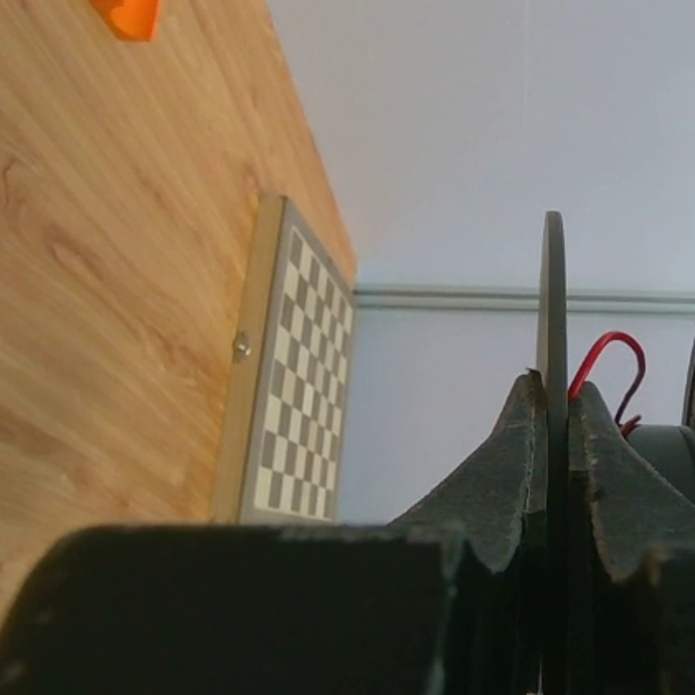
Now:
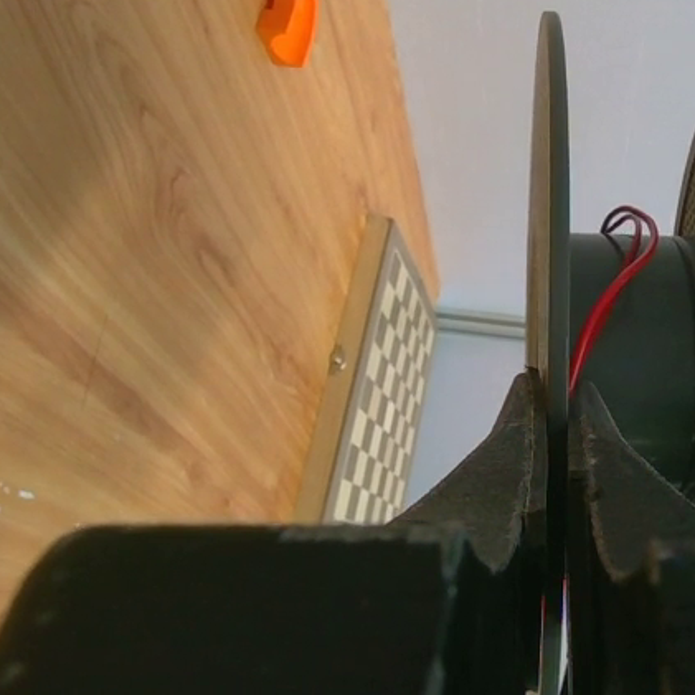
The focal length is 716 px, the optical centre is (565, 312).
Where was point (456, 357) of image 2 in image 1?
[382, 333]
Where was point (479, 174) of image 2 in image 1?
[380, 143]
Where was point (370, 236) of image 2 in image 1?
[264, 216]
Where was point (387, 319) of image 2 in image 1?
[292, 300]
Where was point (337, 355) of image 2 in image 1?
[240, 342]
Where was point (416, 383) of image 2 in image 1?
[337, 363]
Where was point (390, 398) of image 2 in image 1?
[307, 381]
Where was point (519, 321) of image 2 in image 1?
[442, 290]
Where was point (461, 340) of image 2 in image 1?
[387, 316]
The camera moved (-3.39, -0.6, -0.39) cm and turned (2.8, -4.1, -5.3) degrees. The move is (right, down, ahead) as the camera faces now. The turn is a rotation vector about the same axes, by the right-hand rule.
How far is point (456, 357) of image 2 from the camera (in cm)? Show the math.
Match in image 1: (382, 333)
Lens distortion: small
Without the rotation = (382, 333) rotated by (-2.8, 4.1, 5.3) degrees = (433, 353)
Parallax in x = 433 - 456 = -23 px
Pixels from centre = 433 - 565 = -132 px
Depth = (focal length * move right - pixels from centre * move ahead) / parallax = (716 * (-3.39) - (-132) * (-0.39)) / (-23) = (-2427.24 - 51.48) / (-23) = -2478.72 / (-23) = 107.8 cm
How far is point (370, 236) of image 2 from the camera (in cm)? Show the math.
Match in image 1: (264, 216)
Lens distortion: small
Without the rotation = (264, 216) rotated by (-2.8, 4.1, 5.3) degrees = (332, 229)
Parallax in x = 332 - 370 = -38 px
Pixels from centre = 332 - 565 = -233 px
Depth = (focal length * move right - pixels from centre * move ahead) / parallax = (716 * (-3.39) - (-233) * (-0.39)) / (-38) = (-2427.24 - 90.87) / (-38) = -2518.11 / (-38) = 66.3 cm
